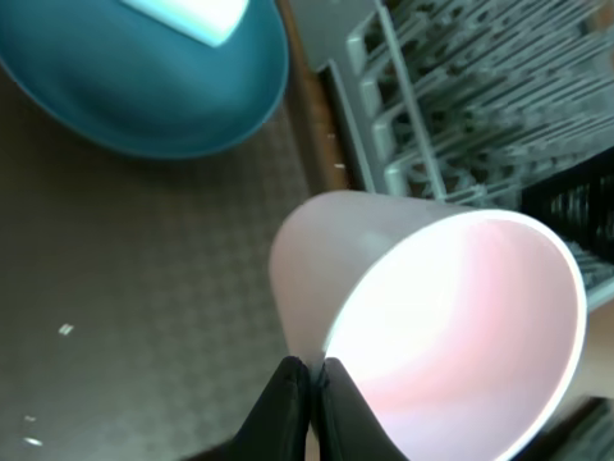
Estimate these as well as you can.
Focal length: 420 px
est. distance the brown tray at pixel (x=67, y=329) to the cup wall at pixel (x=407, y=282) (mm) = 225
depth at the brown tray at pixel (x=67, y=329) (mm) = 261
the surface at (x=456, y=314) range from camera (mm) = 135
